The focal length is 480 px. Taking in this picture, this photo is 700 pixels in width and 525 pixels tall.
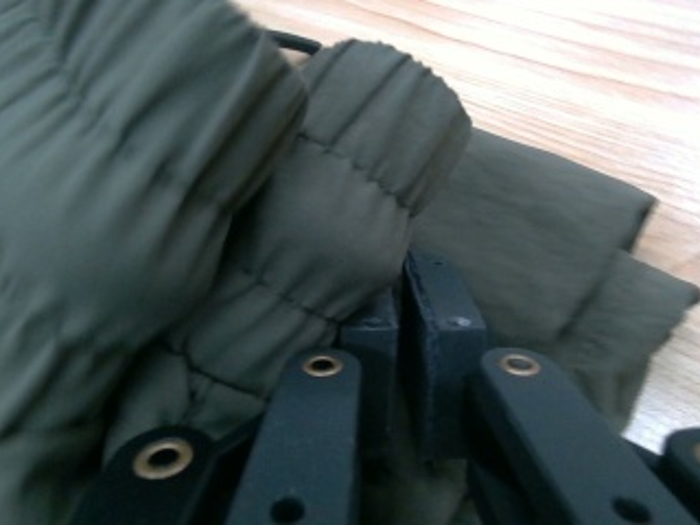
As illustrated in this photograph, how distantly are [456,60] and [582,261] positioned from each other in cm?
10.1

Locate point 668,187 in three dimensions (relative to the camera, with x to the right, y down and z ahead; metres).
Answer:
(0.083, -0.020, 0.123)

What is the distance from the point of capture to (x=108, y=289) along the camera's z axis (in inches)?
2.87

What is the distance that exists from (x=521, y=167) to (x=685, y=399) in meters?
0.061

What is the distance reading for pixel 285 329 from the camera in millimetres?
80

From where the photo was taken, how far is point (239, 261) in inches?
3.19

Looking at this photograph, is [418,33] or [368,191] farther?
[418,33]

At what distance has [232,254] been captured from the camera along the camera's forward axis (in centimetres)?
8.1

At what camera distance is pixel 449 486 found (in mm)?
88

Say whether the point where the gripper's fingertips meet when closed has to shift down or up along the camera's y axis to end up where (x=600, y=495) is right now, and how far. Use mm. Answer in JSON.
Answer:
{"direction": "down", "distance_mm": 17}

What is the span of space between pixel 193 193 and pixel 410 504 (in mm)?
68

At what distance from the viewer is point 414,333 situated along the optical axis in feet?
0.281

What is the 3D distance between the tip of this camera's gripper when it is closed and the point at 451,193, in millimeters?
29

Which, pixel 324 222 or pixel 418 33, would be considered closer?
pixel 324 222

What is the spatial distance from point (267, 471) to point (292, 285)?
0.035 metres

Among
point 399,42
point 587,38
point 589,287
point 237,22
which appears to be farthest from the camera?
point 399,42

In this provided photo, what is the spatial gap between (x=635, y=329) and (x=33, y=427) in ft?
0.357

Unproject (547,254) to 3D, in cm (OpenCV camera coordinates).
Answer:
(4.2, -0.2, 10.1)

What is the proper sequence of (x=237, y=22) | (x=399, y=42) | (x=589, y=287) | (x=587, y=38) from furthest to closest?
(x=399, y=42) → (x=587, y=38) → (x=589, y=287) → (x=237, y=22)

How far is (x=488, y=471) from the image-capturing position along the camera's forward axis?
0.067 m

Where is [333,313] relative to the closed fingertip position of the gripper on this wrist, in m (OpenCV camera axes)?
(-0.012, 0.002, -0.031)

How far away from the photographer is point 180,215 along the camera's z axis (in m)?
0.072

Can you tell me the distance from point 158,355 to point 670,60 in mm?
165

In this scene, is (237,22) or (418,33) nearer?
(237,22)

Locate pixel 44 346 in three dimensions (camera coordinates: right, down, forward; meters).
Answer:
(-0.049, 0.014, 0.077)

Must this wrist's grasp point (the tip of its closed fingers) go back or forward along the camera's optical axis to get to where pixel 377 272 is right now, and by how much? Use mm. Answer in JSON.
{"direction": "back", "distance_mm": 29}

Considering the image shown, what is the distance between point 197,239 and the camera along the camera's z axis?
0.075 m
